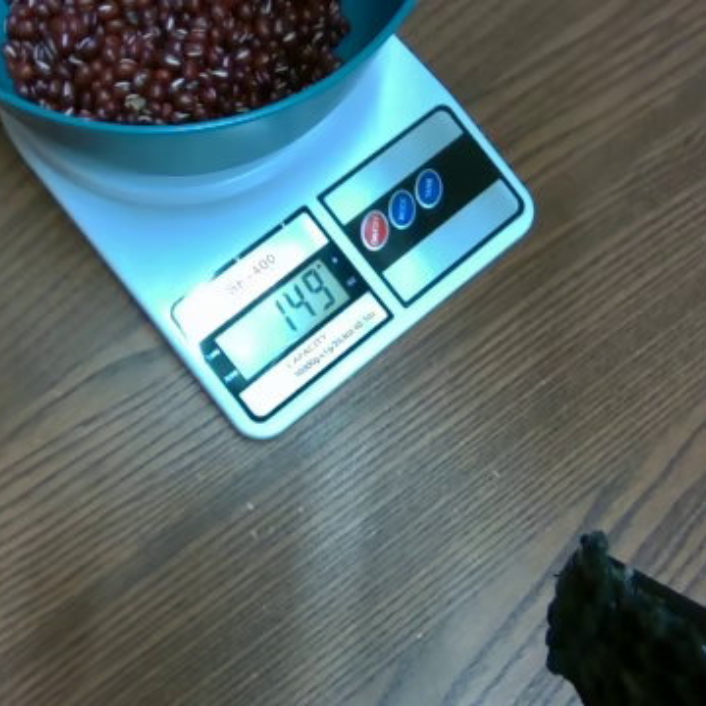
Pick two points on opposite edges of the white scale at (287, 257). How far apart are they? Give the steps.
True span ≈ 15.0 cm
Edge pixels: (126, 285), (415, 59)
Apparent span = sqrt((415 - 126)^2 + (285 - 59)^2) = 367 px
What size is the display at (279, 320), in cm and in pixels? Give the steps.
True span ≈ 5.1 cm
Edge pixels: (230, 358), (334, 278)
Apparent span = sqrt((334 - 230)^2 + (358 - 278)^2) = 131 px
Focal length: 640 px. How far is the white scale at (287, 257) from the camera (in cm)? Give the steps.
Distance from the camera = focal length * true span / apparent span = 640 * 15.0 / 367 = 26.2 cm
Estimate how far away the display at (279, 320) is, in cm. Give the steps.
Distance from the camera = focal length * true span / apparent span = 640 * 5.1 / 131 = 24.9 cm
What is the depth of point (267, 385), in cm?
24.0
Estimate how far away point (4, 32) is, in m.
0.227
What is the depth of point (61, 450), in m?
0.249
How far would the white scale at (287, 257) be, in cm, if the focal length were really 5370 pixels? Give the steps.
Distance from the camera = focal length * true span / apparent span = 5370 * 15.0 / 367 = 219.5 cm
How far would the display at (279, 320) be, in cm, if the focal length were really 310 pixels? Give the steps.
Distance from the camera = focal length * true span / apparent span = 310 * 5.1 / 131 = 12.1 cm
